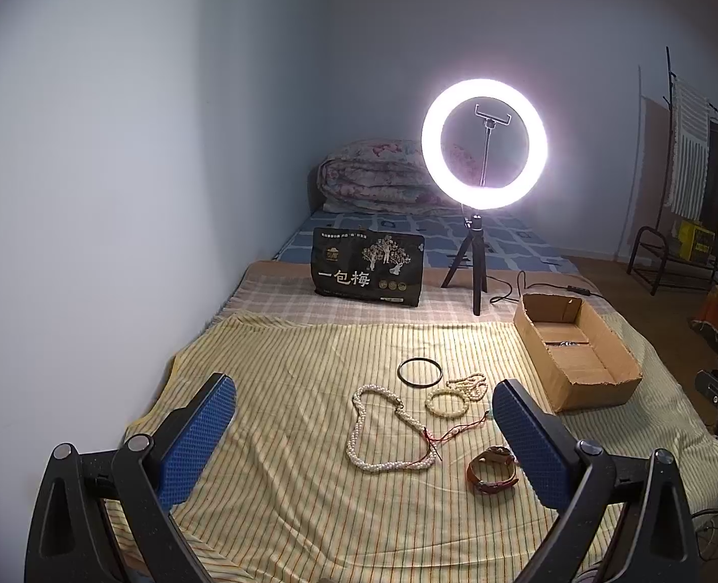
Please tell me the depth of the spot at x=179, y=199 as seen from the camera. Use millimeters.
Its depth is about 460 millimeters.

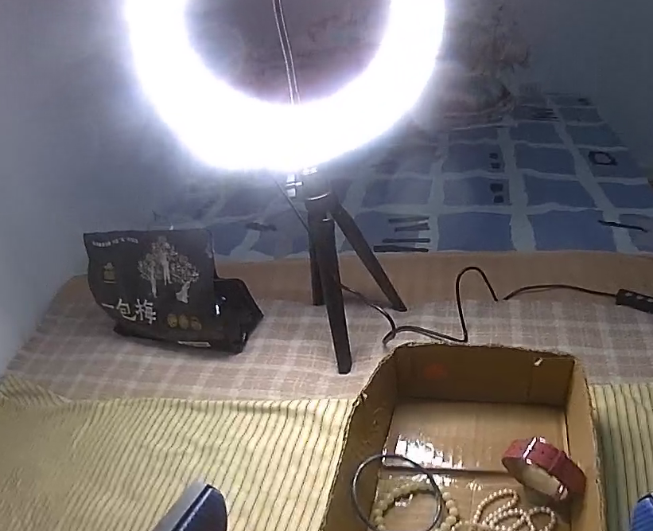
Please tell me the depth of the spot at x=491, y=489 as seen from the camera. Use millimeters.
Its depth is about 333 millimeters.

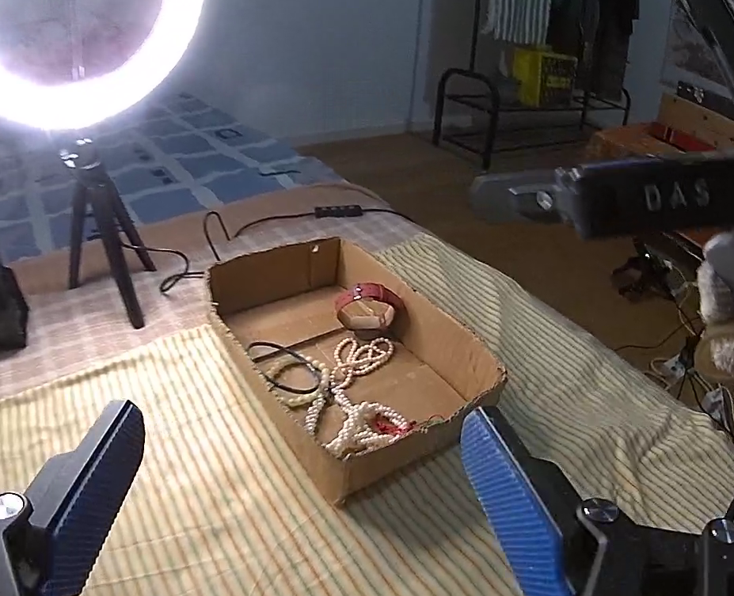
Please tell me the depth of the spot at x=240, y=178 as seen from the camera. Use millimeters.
Its depth is about 869 millimeters.

